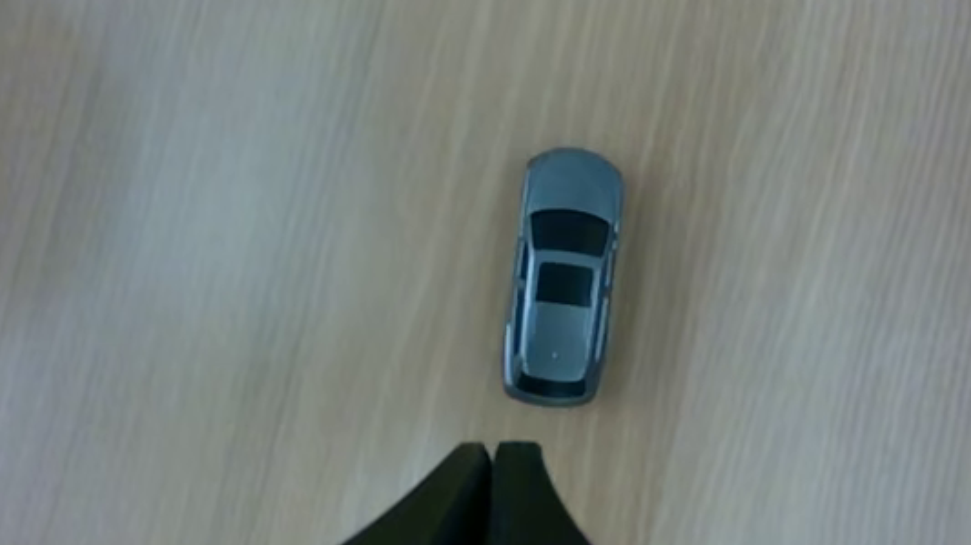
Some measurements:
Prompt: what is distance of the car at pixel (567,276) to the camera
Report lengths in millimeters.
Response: about 178 mm

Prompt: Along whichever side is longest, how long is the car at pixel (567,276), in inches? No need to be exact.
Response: about 3 in

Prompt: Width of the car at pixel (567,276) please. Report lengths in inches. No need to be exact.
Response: about 1 in

